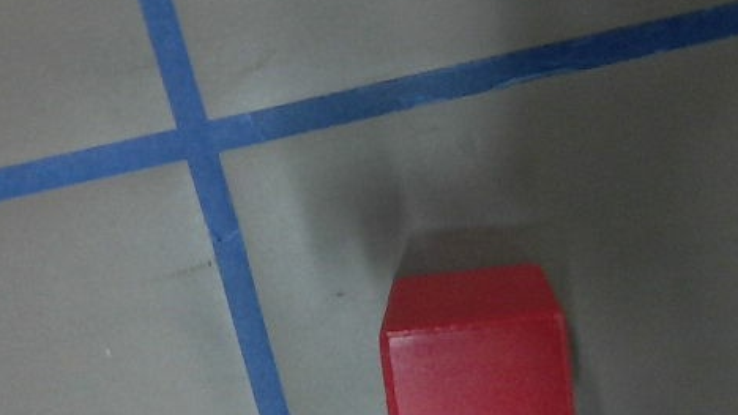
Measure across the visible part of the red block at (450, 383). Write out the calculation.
True size ≈ 4.8 cm
Edges: (386, 390), (570, 371)
Size in pixels = √((570 − 386)² + (390 − 371)²) = 185 px
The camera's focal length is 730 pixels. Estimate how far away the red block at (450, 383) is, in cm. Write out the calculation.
Depth = focal length × true size ÷ size in pixels = 730 × 4.8 ÷ 185 = 18.9 cm
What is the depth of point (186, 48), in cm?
21.9
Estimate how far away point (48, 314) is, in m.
0.235
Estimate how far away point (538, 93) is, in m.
0.223
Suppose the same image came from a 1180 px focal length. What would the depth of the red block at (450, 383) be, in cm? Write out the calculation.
Depth = focal length × true size ÷ size in pixels = 1180 × 4.8 ÷ 185 = 30.6 cm
